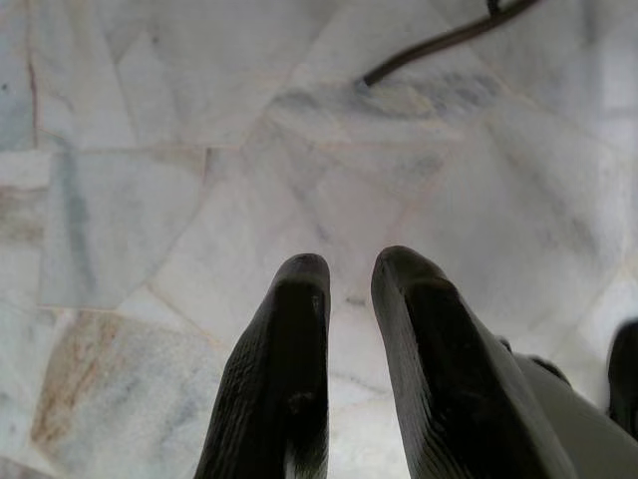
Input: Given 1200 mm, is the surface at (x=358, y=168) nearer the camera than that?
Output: Yes
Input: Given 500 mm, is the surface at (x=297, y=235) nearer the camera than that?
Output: No
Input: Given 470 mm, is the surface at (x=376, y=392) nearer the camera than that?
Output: No
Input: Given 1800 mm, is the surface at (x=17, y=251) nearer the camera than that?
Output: Yes
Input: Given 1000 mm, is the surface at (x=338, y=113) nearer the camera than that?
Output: Yes
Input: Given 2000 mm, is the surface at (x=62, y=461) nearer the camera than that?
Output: Yes
